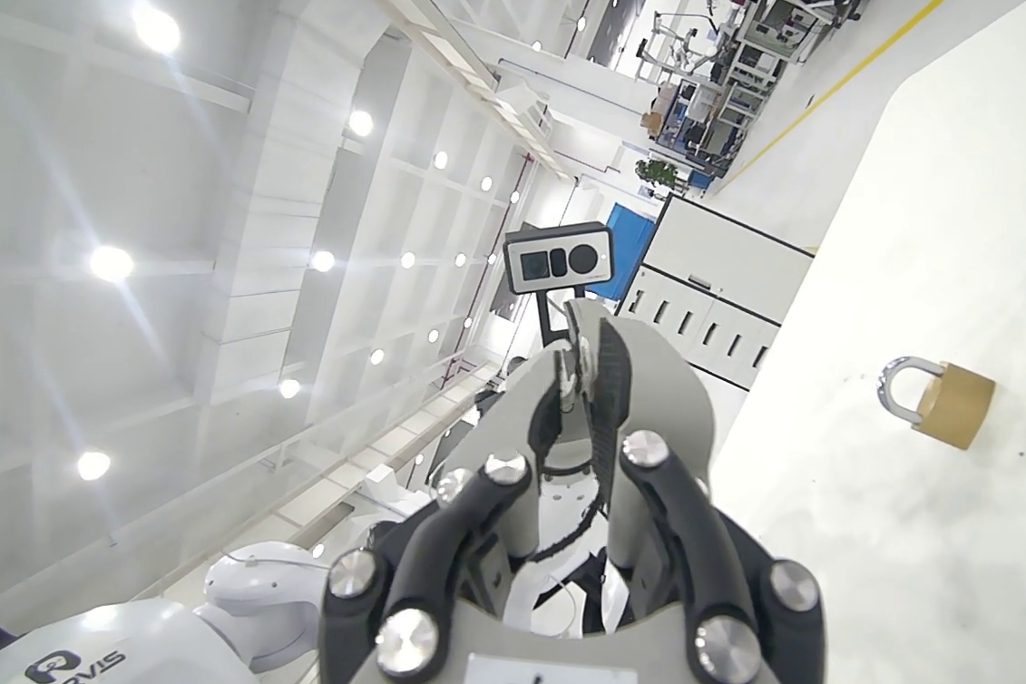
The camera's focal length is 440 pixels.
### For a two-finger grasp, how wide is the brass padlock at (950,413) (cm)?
6.0

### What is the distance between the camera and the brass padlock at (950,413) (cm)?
24.3

